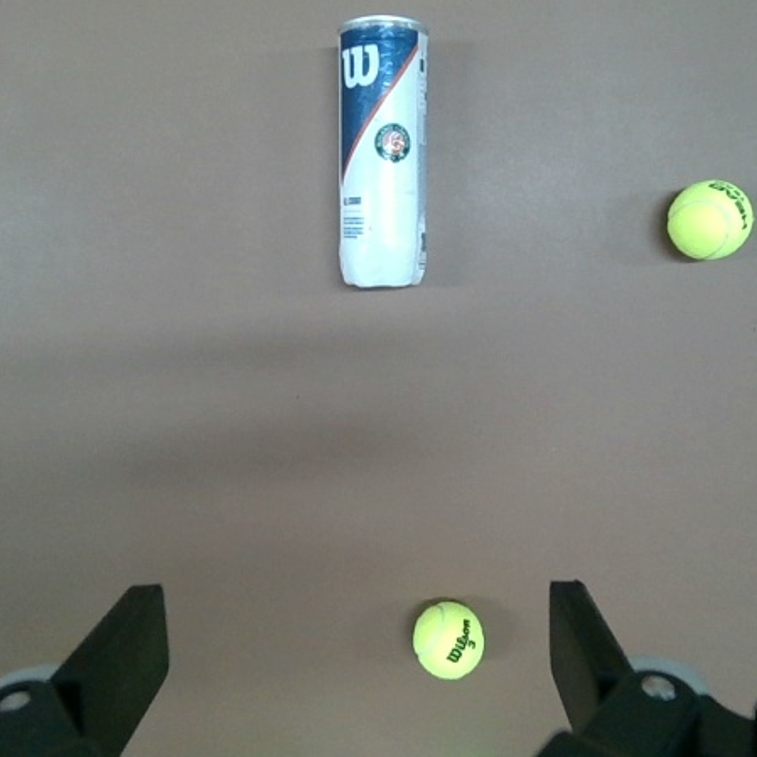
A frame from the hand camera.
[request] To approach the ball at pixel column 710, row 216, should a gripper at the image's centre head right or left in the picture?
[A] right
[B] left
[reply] [A] right
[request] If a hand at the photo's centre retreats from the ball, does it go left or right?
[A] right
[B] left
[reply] [B] left
